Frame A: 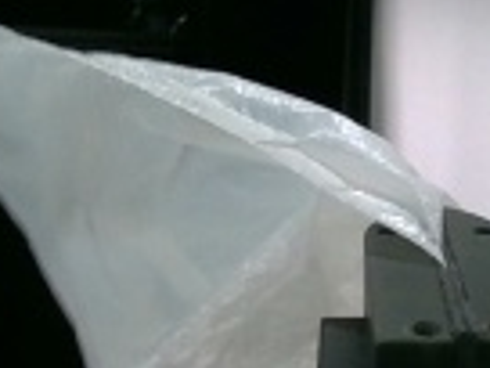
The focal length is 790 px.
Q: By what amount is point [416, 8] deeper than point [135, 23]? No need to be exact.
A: ~0.3 m
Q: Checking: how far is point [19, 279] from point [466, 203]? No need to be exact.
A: ~1.0 m
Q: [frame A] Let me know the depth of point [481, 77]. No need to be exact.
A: ~1.8 m
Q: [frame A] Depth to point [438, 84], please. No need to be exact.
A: ~1.9 m
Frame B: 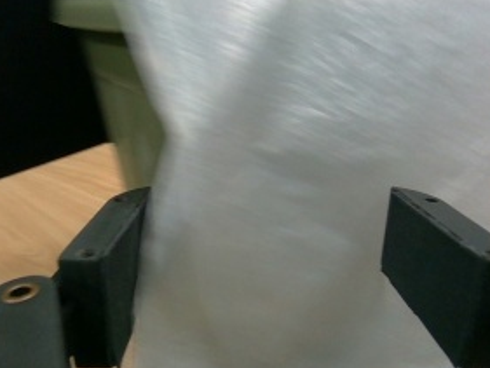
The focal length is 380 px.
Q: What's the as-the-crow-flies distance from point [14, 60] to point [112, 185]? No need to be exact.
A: ~0.8 m
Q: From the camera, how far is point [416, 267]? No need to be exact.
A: ~0.1 m
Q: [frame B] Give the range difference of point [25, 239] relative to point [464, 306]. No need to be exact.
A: ~0.3 m
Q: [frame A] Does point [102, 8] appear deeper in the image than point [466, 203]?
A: no
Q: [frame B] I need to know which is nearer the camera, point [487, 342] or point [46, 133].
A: point [487, 342]
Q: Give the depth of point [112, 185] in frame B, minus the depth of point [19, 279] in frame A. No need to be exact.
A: -0.9 m
